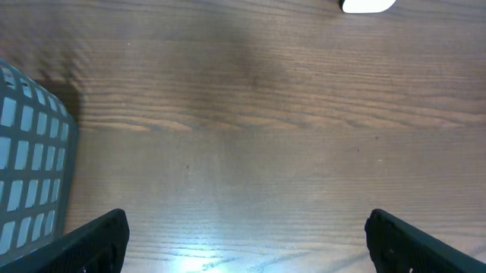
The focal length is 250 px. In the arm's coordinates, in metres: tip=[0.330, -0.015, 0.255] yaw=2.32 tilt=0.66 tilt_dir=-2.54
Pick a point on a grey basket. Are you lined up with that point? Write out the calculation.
Grey basket: pixel (38, 125)
Going straight down, the gripper lands at: (223, 195)
Error right in the picture ≈ -0.193 m
Error up in the picture ≈ 0.073 m
Picture right, in the arm's axes = (cos(yaw), sin(yaw)) = (cos(2.32), sin(2.32)) = (-0.681, 0.732)
Picture up, in the arm's axes = (-sin(yaw), cos(yaw)) = (-0.732, -0.681)
Move = error right * picture right + error up * picture up = -0.193 * (-0.681, 0.732) + 0.073 * (-0.732, -0.681) = (0.078, -0.191) m
Target = tip + move = (0.330, -0.015) + (0.078, -0.191) = (0.408, -0.206) m
Distance to move = sqrt(0.078^2 + (-0.191)^2) = 0.206 m
Lined up (within 0.02 m)? 0.206 >= 0.02, so no
